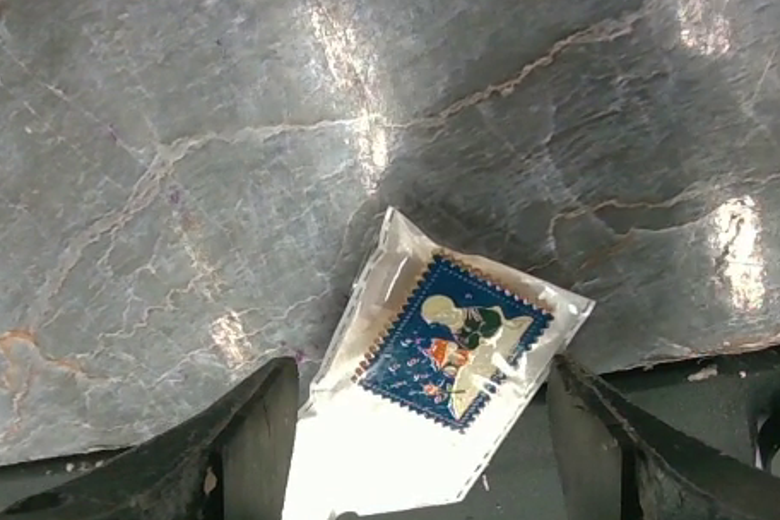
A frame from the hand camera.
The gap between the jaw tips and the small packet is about 0.01 m.
